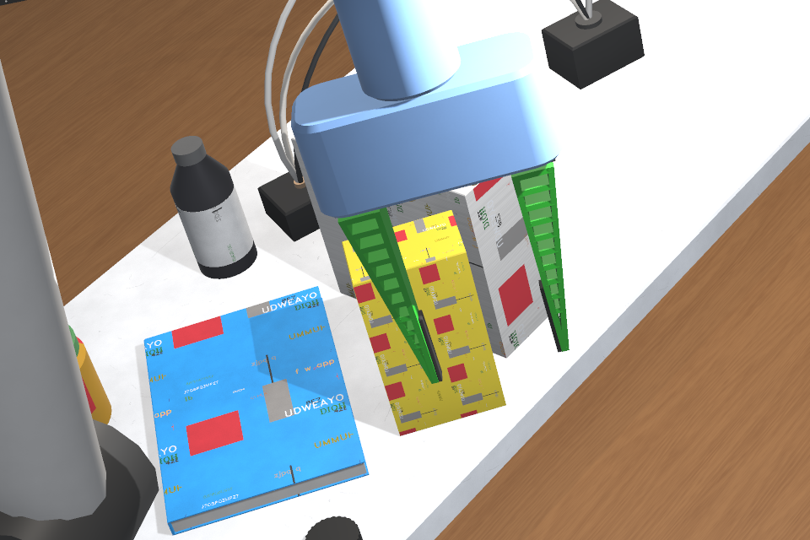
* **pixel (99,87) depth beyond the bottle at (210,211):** 224 centimetres
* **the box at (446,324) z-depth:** 145 centimetres
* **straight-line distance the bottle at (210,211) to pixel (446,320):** 34 centimetres
